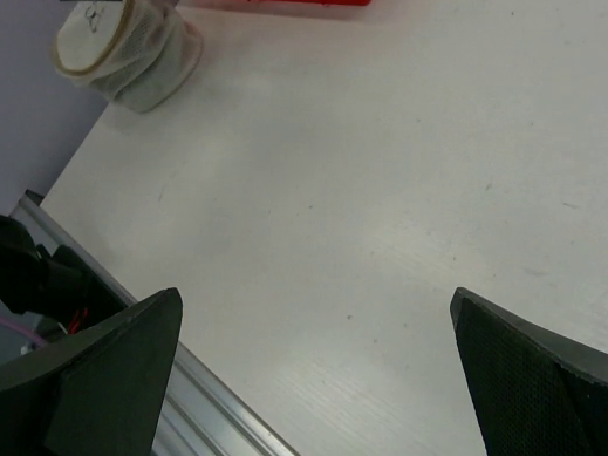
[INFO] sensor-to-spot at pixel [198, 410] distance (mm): 439
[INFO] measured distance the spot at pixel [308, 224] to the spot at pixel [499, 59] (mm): 237
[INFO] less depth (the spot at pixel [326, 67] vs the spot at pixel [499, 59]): spot at pixel [499, 59]
